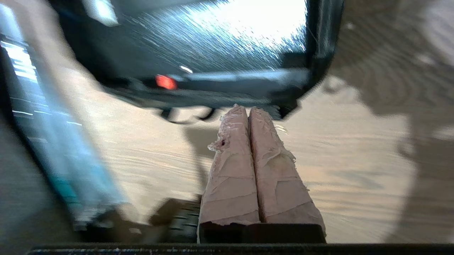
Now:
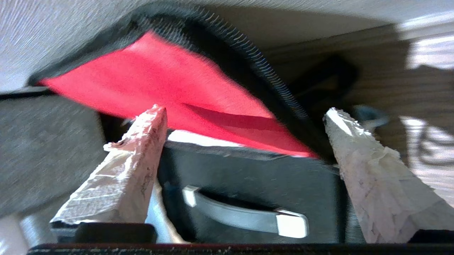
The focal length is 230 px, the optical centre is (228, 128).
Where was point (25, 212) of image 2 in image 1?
out of view
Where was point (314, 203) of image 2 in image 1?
out of view
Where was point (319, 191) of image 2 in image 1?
out of view
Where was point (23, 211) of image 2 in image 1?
out of view
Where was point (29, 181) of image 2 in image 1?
out of view
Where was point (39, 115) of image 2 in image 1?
out of view
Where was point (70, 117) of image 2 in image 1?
out of view
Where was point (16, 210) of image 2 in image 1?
out of view
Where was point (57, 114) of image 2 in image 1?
out of view
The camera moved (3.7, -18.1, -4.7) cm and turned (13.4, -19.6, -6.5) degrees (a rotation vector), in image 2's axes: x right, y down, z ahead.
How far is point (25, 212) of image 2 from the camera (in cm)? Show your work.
Same point in image 1: out of view, so can't triangulate
Depth ≈ 55.2 cm
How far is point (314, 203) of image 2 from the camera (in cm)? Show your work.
Same point in image 1: out of view, so can't triangulate
Depth ≈ 22.9 cm
